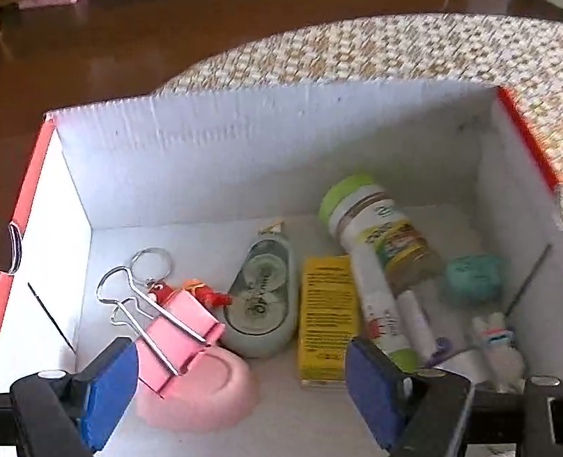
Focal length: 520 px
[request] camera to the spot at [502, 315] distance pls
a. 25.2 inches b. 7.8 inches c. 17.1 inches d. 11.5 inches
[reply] d
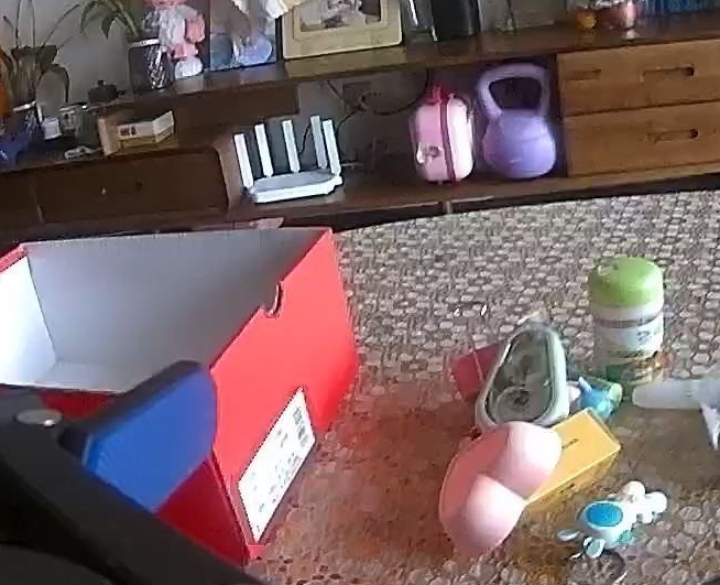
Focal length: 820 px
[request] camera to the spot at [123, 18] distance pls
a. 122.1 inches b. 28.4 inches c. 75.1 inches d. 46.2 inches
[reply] c
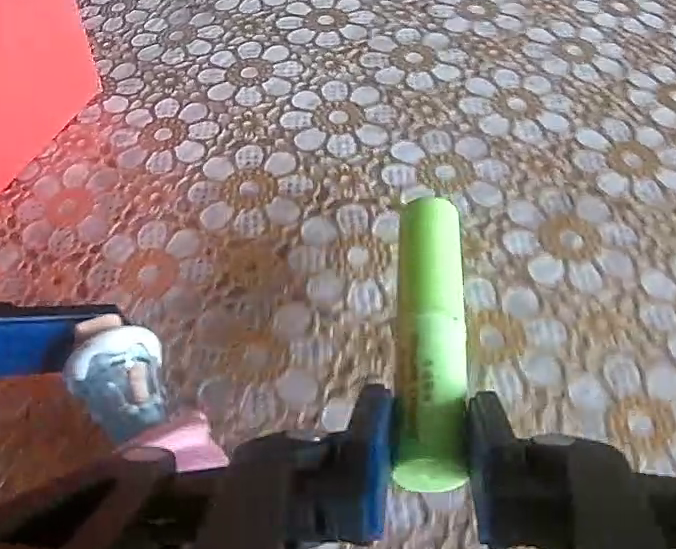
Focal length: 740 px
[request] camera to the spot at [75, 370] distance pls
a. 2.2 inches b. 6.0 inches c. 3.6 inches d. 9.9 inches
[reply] b
